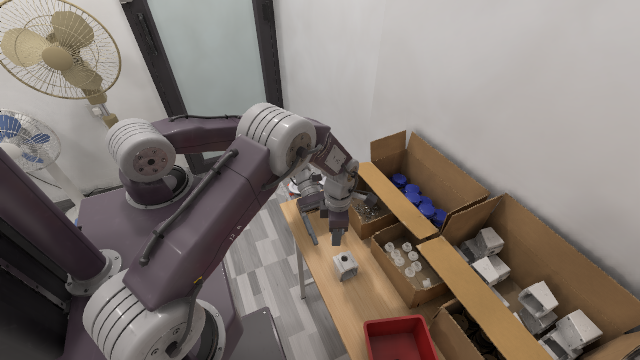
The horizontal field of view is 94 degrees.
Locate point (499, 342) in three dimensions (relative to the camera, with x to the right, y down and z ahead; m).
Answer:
(0.374, 0.339, 0.622)

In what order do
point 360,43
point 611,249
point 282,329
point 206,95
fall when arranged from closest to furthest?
point 611,249
point 360,43
point 282,329
point 206,95

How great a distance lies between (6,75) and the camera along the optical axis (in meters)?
1.458

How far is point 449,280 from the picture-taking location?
72.0 centimetres

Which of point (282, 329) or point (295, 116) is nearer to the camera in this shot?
point (295, 116)

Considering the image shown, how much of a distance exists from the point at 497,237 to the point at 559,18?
1.791 ft

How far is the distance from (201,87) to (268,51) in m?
0.481

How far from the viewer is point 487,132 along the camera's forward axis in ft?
2.651

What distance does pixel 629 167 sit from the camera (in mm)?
568

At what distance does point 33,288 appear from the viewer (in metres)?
0.435

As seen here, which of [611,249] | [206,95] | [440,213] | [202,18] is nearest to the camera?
[611,249]

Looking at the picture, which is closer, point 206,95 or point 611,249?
point 611,249

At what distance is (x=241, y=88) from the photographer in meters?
1.998

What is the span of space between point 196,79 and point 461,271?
178.0 cm

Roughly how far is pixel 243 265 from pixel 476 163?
1.362 meters

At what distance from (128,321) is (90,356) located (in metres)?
0.203

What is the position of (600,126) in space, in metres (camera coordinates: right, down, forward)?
(0.551, -0.105, 0.586)

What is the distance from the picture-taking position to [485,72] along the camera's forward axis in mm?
754

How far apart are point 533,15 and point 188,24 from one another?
1.630 meters

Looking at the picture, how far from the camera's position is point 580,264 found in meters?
0.684

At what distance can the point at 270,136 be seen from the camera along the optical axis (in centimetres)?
38.7

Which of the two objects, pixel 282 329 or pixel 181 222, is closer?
pixel 181 222

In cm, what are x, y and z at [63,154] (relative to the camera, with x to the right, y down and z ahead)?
(-154.6, -15.4, 179.9)
